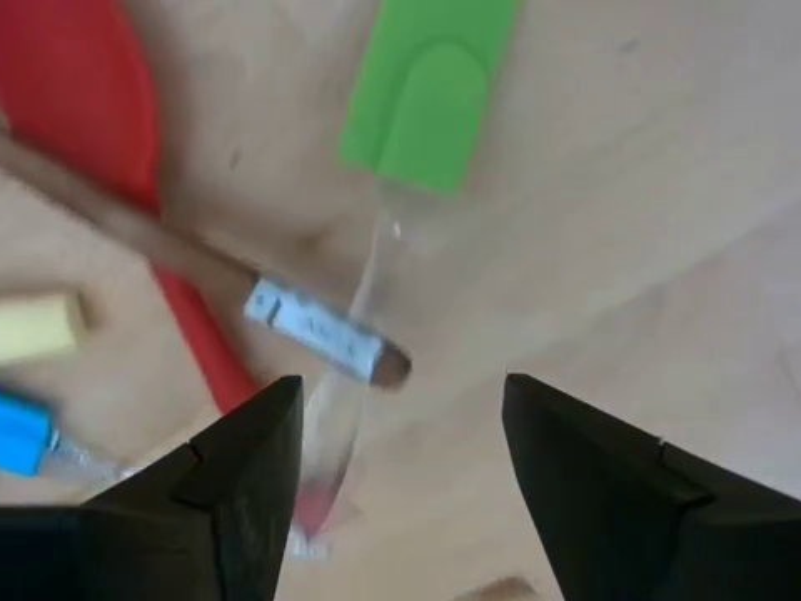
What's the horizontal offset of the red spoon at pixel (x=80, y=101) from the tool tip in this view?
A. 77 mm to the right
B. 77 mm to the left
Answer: B. 77 mm to the left
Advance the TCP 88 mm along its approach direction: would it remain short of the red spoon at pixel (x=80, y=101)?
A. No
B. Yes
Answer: A. No
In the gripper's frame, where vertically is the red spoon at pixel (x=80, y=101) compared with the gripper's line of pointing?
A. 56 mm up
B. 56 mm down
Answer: A. 56 mm up
